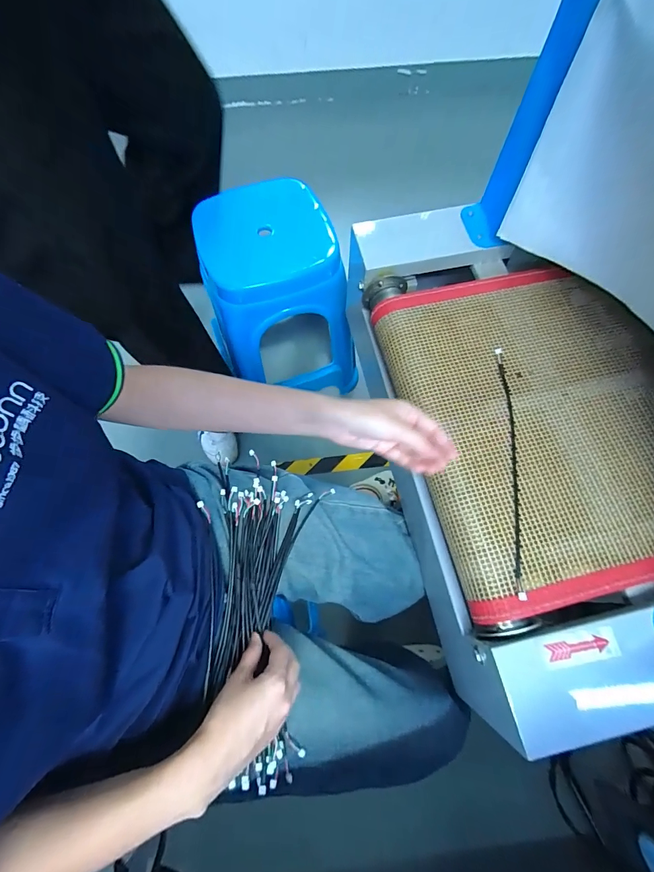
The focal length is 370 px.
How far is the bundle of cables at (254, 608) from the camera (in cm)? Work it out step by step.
Edges: (276, 467), (256, 795)
Physical size ≈ 37.0 cm
Size in the image = √((276 - 256)² + (795 - 467)²) = 329 px
Depth = focal length · physical size / size in the image = 370 · 37.0 / 329 = 41.6 cm
